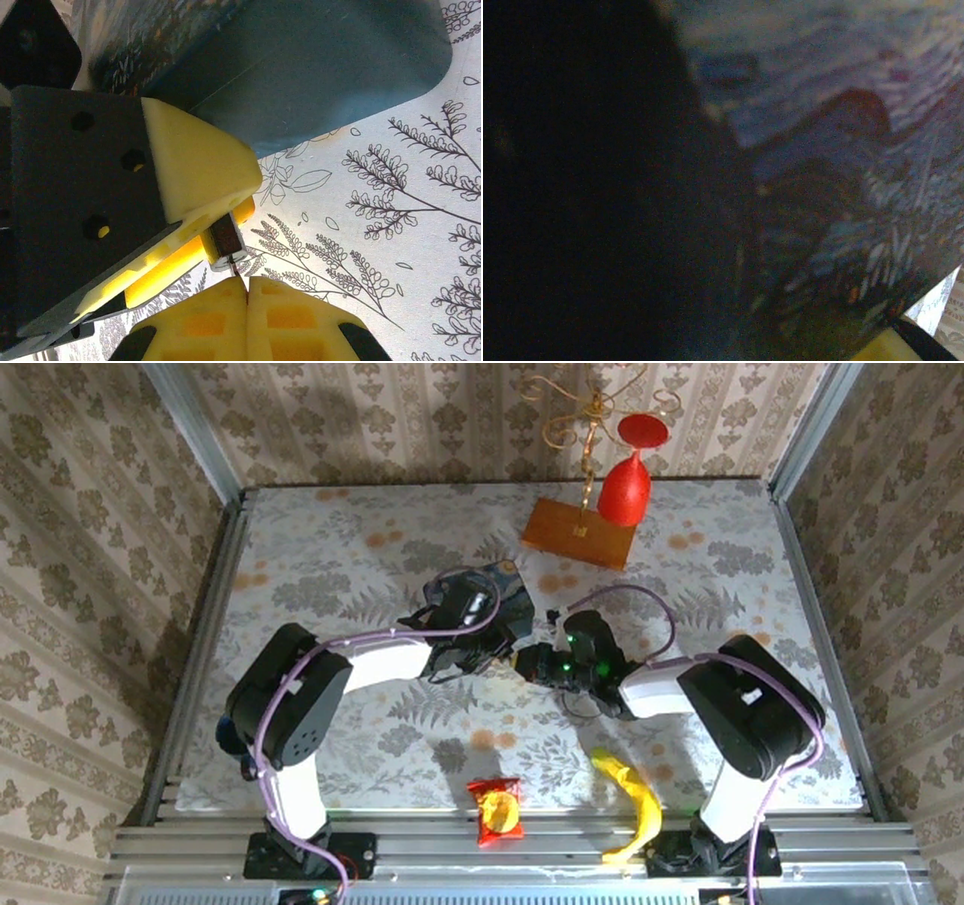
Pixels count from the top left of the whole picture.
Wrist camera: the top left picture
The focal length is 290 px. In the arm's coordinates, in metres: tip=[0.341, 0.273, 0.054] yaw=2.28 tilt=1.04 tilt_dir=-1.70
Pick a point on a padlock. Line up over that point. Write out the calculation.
Padlock: pixel (226, 244)
Where the gripper would land: (246, 292)
Error right in the picture ≈ 0.002 m
Error up in the picture ≈ 0.014 m
Picture right, in the arm's axes = (cos(yaw), sin(yaw)) = (cos(2.28), sin(2.28)) = (-0.651, 0.759)
Picture up, in the arm's axes = (-sin(yaw), cos(yaw)) = (-0.759, -0.651)
Move = error right · picture right + error up · picture up = 0.002 · (-0.651, 0.759) + 0.014 · (-0.759, -0.651) = (-0.012, -0.008) m
Target = tip + move = (0.341, 0.273) + (-0.012, -0.008) = (0.329, 0.265) m
Distance to move = √((-0.012)² + (-0.008)²) = 0.014 m
Lined up before moving (within 0.02 m)? 0.014 < 0.02, so yes
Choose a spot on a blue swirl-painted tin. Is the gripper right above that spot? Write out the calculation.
Blue swirl-painted tin: pixel (323, 68)
Where the gripper would land: (246, 292)
Error right in the picture ≈ 0.038 m
Error up in the picture ≈ 0.060 m
Picture right, in the arm's axes = (cos(yaw), sin(yaw)) = (cos(2.28), sin(2.28)) = (-0.651, 0.759)
Picture up, in the arm's axes = (-sin(yaw), cos(yaw)) = (-0.759, -0.651)
Move = error right · picture right + error up · picture up = 0.038 · (-0.651, 0.759) + 0.060 · (-0.759, -0.651) = (-0.070, -0.010) m
Target = tip + move = (0.341, 0.273) + (-0.070, -0.010) = (0.271, 0.263) m
Distance to move = √((-0.070)² + (-0.010)²) = 0.071 m
Lined up (within 0.02 m)? 0.071 ≥ 0.02, so no
